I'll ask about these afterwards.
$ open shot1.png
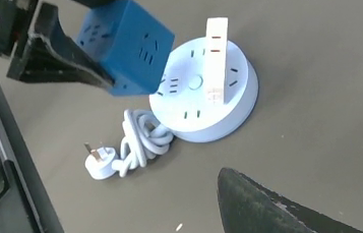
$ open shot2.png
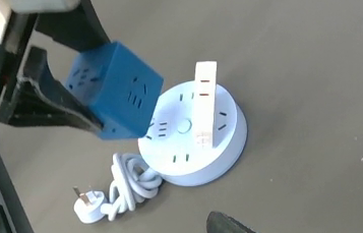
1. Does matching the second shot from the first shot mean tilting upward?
yes
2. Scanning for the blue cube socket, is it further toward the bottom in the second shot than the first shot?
yes
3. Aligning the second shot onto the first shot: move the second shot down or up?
up
